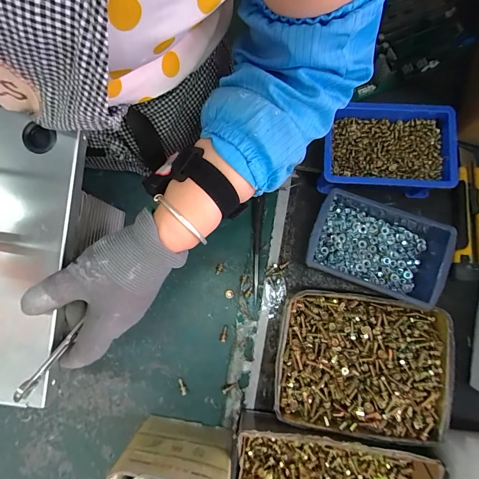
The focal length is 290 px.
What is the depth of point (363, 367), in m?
0.311
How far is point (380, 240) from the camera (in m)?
0.320
